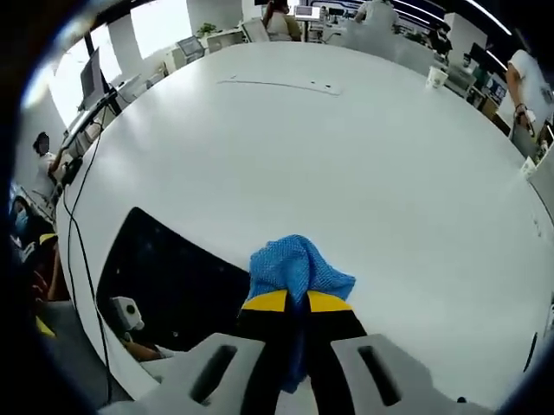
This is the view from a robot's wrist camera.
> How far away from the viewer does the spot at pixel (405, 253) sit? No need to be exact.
about 6 in
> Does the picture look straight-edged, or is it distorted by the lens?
Distorted, with a fisheye curve and dark corners
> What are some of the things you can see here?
A table, a cloth, a gripper, cups, monitors and people
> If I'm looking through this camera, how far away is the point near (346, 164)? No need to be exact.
about 8 in
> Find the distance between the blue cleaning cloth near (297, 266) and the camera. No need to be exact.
about 4 in
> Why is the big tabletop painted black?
It isn't black; the tabletop is white
